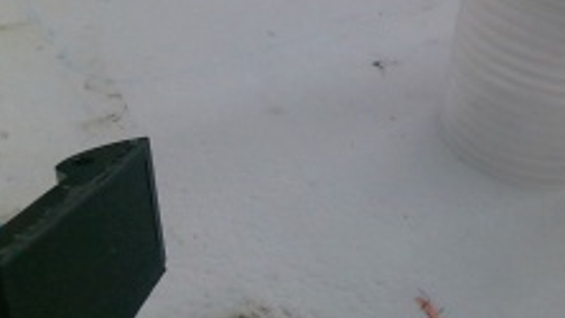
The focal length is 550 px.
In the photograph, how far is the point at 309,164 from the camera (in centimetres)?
19.3

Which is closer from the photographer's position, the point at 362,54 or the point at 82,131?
the point at 82,131

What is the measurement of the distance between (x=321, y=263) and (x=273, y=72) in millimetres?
109

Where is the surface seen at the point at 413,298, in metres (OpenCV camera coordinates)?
(0.036, 0.038, 0.147)

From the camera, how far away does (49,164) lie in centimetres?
19.3

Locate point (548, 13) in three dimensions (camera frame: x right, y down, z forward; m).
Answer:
(0.078, -0.043, 0.151)

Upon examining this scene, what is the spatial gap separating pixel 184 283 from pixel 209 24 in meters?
0.16

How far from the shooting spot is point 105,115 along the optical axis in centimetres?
21.5

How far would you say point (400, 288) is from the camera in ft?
0.49

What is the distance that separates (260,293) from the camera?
15.0cm

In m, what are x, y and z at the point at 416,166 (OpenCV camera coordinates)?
(0.048, 0.003, 0.193)

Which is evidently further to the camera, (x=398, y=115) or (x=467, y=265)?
(x=398, y=115)

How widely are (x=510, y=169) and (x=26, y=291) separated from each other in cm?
15.8

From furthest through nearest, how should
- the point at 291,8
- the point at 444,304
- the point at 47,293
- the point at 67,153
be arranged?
the point at 291,8 > the point at 67,153 > the point at 444,304 > the point at 47,293

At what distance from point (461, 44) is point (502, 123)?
3.1 centimetres

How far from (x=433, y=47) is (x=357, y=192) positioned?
0.387 feet

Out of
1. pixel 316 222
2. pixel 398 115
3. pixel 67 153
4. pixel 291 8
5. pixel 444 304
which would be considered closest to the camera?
pixel 444 304

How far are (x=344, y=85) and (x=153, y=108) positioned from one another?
0.08 metres

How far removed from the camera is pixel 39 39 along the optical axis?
10.24 inches

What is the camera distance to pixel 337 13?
293mm

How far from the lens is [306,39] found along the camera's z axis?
0.879 feet

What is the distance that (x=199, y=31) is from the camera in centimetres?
27.1

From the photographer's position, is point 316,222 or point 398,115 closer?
point 316,222
